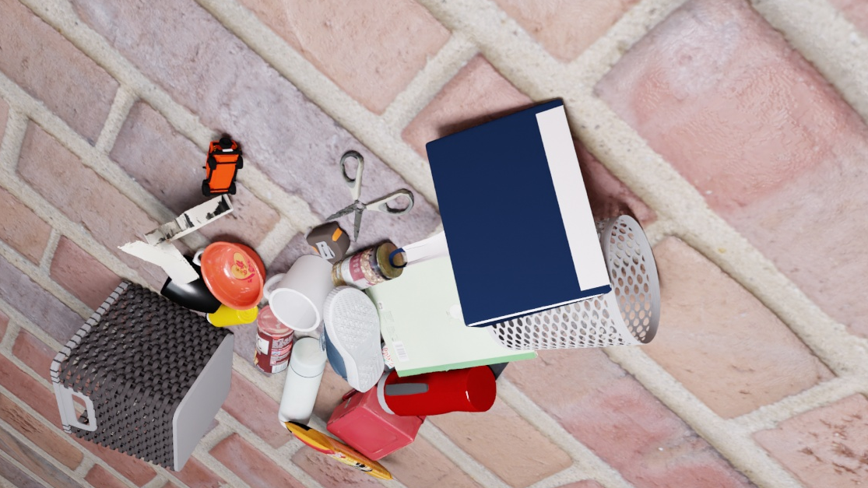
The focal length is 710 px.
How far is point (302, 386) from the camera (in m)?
1.331
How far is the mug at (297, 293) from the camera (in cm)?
117.3
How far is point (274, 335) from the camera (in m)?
1.266
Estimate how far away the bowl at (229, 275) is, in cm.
123.0
